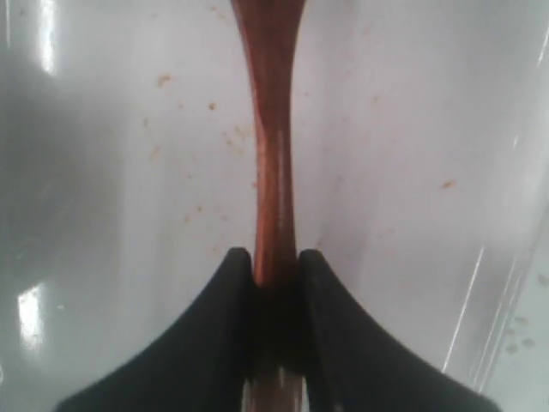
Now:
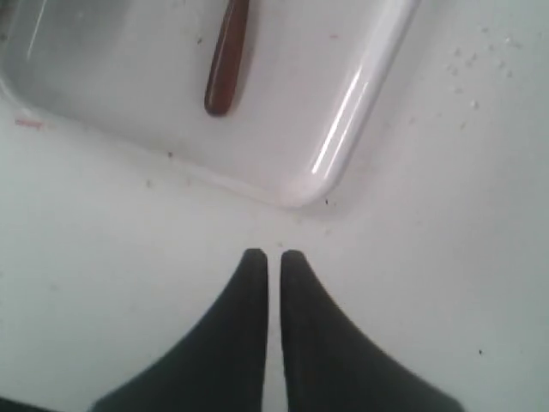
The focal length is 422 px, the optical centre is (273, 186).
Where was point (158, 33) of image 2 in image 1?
[142, 225]
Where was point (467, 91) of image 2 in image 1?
out of view
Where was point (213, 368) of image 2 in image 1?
on the gripper
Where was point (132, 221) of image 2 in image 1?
out of view
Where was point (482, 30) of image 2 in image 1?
out of view
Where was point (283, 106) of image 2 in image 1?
[367, 265]
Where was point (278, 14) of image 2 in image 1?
[327, 130]
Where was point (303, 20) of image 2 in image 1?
[371, 125]
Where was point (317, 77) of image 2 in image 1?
[413, 206]
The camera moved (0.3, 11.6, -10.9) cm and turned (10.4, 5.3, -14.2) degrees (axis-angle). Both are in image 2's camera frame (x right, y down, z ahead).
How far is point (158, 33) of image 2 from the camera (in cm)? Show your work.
Same point in image 1: (142, 225)
Lens distortion: small
Corrected for the turn = (142, 225) rotated by (-10.4, -5.3, 14.2) degrees = (78, 265)
Shift in y = 265 - 33 = 232 px
Pixels from centre = 265 - 186 = 79 px
Depth = (focal length * move down - pixels from centre * move ahead) / shift = (422 * 11.6 - 79 * (-10.9)) / 232 = (4895.2 - (-861.1)) / 232 = 5756.3 / 232 = 24.8 cm
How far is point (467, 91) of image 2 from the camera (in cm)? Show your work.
Same point in image 1: out of view, so can't triangulate
Depth: about 28.7 cm
